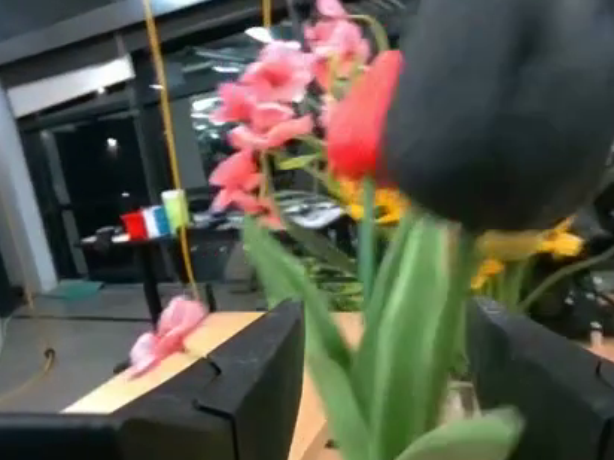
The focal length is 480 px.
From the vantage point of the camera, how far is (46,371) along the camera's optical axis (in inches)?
114.15

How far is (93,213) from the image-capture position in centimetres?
418.8

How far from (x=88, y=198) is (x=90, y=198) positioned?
0.61 inches

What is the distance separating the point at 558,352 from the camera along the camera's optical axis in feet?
0.243

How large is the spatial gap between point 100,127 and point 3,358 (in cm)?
185.9

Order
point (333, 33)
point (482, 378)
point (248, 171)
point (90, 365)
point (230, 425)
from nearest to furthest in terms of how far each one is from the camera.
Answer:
point (230, 425), point (482, 378), point (248, 171), point (333, 33), point (90, 365)

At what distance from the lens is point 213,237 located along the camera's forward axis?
2.487 m

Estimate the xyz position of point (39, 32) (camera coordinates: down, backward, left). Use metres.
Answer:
(-1.542, -3.869, 2.079)

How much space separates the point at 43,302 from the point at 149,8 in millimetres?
2621

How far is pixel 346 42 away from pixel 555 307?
0.507m

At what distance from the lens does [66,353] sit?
3.147m

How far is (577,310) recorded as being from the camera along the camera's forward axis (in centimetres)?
64.3

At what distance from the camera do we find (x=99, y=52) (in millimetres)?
3799

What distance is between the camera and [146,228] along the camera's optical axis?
2.614 meters

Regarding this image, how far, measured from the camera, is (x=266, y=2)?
332.2 centimetres

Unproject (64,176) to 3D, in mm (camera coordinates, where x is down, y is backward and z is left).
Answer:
(-452, -4187, 2046)

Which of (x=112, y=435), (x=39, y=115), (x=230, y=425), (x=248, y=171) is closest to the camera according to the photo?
(x=112, y=435)

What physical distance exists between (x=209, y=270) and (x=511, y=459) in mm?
2875

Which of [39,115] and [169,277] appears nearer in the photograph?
[169,277]

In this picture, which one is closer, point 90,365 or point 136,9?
point 90,365

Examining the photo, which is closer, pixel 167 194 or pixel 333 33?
pixel 333 33

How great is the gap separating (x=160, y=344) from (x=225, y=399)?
143mm

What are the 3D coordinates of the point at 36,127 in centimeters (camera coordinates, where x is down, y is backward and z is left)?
(-86.0, -415.7, 226.3)
